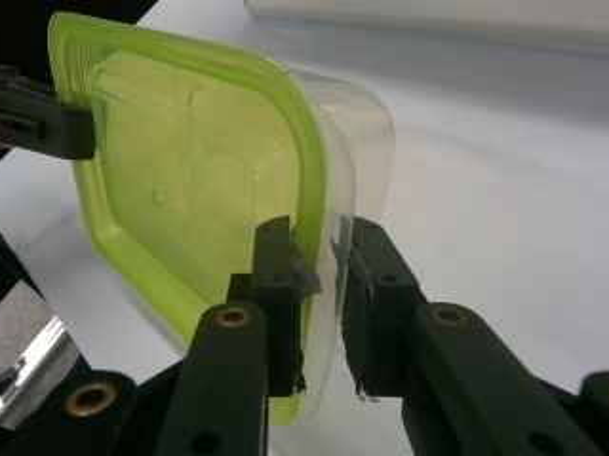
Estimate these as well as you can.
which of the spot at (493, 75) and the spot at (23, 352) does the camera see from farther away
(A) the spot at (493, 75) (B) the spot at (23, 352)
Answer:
B
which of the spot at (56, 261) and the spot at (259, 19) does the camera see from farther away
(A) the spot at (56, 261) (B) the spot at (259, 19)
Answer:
B
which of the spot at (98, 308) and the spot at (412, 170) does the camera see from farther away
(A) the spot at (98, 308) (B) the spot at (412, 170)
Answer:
A
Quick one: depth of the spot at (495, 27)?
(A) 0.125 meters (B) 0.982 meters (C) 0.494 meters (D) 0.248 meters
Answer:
D
